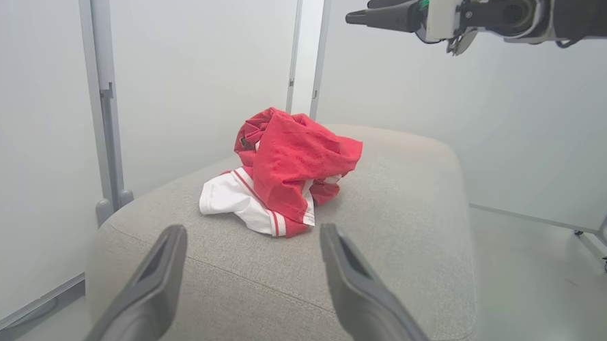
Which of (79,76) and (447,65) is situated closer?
(79,76)

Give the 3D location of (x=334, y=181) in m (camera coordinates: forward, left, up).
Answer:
(0.503, -0.043, -0.016)

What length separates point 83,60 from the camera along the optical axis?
0.619 m

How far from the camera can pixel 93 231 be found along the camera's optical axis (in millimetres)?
732

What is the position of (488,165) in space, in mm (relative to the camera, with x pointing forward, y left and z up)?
(1244, -633, 15)

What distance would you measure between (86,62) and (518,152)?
1.293 m

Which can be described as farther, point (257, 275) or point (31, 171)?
point (31, 171)

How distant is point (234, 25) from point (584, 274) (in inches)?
53.76

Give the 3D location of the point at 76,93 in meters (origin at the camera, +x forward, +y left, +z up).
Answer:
(0.617, 0.450, 0.156)

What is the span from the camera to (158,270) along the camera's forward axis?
77 millimetres

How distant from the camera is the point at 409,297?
1.185 feet

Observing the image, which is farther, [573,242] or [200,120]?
[573,242]

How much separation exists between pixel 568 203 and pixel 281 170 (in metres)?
1.222

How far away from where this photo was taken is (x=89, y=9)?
0.607m

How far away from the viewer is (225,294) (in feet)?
1.215

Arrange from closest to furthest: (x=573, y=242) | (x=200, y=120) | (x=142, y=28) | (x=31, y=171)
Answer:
(x=31, y=171)
(x=142, y=28)
(x=200, y=120)
(x=573, y=242)

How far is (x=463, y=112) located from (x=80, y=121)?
3.748 ft

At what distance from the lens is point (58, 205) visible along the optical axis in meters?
0.624

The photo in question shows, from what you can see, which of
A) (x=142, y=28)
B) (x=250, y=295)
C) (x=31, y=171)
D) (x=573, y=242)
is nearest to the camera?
(x=250, y=295)

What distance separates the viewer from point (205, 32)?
3.207ft

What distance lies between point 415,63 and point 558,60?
40.1 cm

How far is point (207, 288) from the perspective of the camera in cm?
37.7

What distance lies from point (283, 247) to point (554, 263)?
45.26 inches
